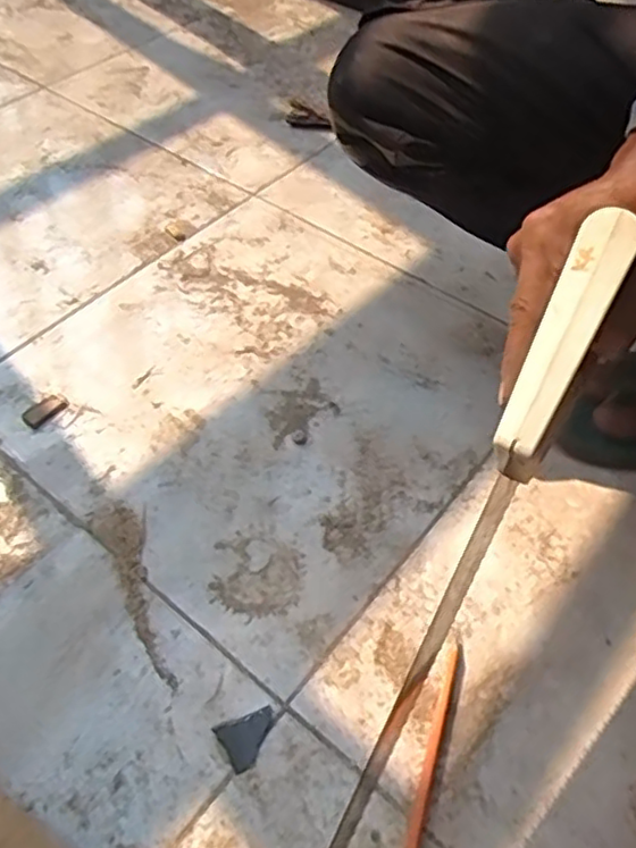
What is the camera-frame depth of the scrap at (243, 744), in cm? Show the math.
Edges: (217, 742), (275, 712)
Actual size parallel to the image plane ~ 4.1 cm
Apparent size = sqrt((275 - 217)**2 + (742 - 712)**2) = 65 px
Focal length ~ 710 px
Distance = focal length * actual size / apparent size = 710 * 4.1 / 65 = 44.8 cm
